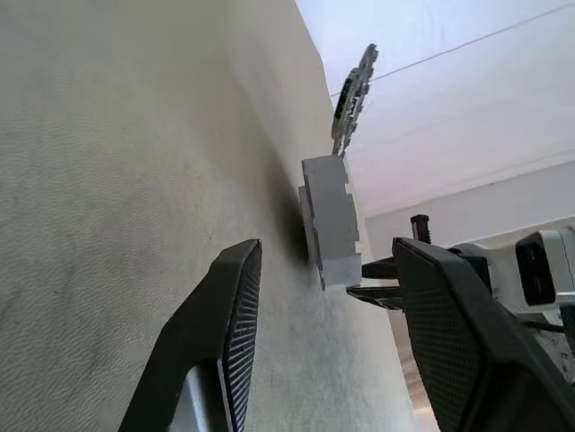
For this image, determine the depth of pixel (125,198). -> 0.104 meters.
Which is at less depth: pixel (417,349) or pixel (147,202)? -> Pixel (417,349).
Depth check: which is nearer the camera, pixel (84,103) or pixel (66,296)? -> Pixel (66,296).
